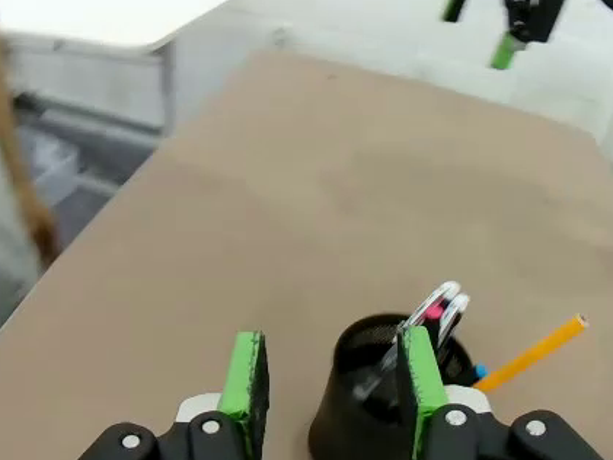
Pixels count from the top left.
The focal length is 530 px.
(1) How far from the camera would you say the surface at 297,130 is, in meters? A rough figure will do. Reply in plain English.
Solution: The camera is separated from the surface at 297,130 by 0.66 meters.
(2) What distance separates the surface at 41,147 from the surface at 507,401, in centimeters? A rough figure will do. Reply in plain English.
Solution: A string stretched from the surface at 41,147 to the surface at 507,401 would measure 198 centimeters.
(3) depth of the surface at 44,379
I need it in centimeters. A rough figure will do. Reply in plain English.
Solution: Along the camera's viewing axis, the surface at 44,379 is 34 centimeters out.
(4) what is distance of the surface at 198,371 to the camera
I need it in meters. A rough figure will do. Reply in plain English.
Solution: The surface at 198,371 has a depth from the camera of 0.37 meters.
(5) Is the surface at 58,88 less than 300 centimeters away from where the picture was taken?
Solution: Yes
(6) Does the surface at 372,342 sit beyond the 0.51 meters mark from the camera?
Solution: No
